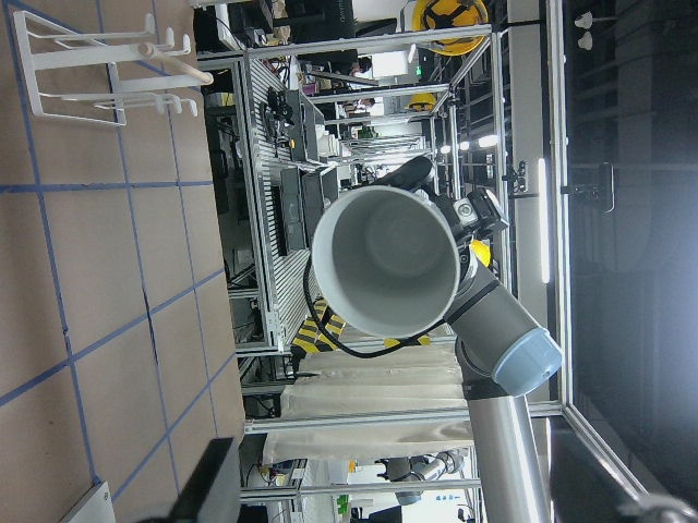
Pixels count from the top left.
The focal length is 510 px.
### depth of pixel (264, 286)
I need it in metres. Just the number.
1.998

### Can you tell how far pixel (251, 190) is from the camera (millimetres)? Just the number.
1906

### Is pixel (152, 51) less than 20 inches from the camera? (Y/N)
N

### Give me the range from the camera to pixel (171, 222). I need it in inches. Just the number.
42.6

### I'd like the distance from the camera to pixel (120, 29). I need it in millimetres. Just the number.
920

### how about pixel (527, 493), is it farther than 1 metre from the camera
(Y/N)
N

